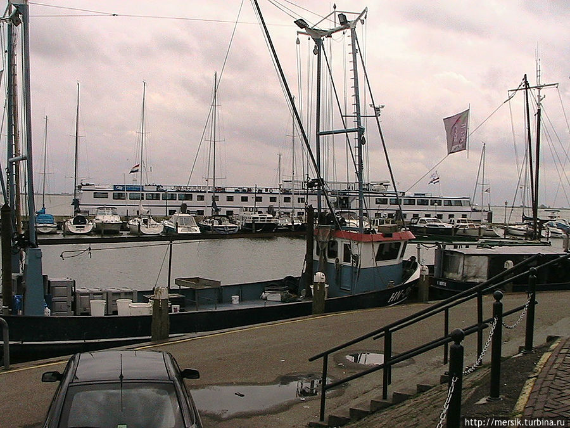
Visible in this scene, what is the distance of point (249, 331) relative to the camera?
574 inches

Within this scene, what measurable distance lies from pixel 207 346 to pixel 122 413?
7463 mm

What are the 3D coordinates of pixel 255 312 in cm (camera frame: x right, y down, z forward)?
(-83, 277, 1670)

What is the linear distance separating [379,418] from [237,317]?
372 inches

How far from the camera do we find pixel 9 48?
50.9ft

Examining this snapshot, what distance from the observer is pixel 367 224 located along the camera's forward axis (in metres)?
26.8

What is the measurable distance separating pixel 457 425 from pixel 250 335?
9.34 metres

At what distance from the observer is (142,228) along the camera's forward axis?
235ft

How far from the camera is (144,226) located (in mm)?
71938

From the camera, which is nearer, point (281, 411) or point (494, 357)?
point (494, 357)

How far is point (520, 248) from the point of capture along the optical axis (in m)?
23.5

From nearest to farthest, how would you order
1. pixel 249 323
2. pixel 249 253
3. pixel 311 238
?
pixel 249 323 < pixel 311 238 < pixel 249 253

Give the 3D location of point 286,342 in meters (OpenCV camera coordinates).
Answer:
(0.04, 2.83, 13.12)

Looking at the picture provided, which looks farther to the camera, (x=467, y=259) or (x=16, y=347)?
(x=467, y=259)

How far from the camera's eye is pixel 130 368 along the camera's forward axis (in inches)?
250

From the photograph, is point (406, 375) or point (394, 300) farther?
point (394, 300)

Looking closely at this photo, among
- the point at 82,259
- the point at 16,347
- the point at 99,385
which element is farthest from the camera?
the point at 82,259

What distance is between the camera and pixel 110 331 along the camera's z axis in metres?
14.7

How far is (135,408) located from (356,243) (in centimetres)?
1513

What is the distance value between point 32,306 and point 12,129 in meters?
4.63

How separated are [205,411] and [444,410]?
4.65 m

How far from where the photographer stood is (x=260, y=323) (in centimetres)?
1633

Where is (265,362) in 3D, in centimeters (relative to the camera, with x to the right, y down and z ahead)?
(-37, 285, 1141)
